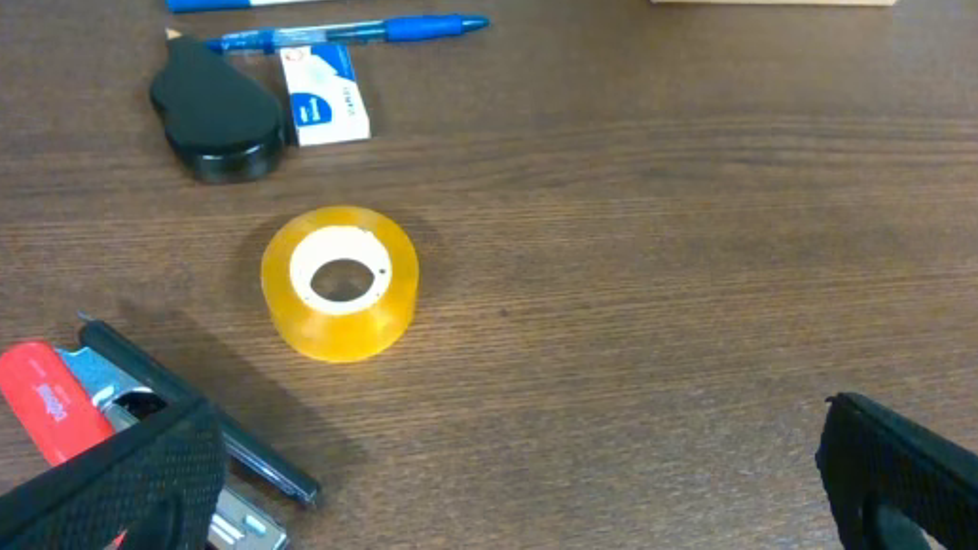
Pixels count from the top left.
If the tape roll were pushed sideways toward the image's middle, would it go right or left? right
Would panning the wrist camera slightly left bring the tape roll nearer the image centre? yes
